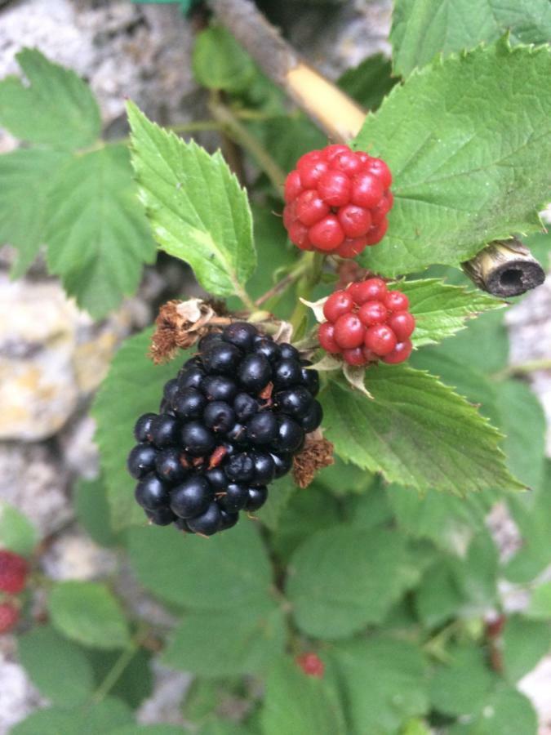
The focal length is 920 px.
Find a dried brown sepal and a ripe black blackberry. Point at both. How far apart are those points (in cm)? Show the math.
Dried brown sepal: at (182, 327), depth ≈ 10.9 cm
Ripe black blackberry: at (223, 431), depth ≈ 10.0 cm
Difference across the image ≈ 1.3 cm
Depth difference = 10.9 - 10.0 = 0.9 cm
Straight-line distance = sqrt(difference across the image^2 + depth difference^2) = sqrt(1.3^2 + 0.9^2) = 1.6 cm
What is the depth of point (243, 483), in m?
0.101
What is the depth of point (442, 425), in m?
0.112
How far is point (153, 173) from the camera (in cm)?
11.6
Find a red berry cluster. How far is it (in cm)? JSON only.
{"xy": [337, 201], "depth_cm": 10.6}
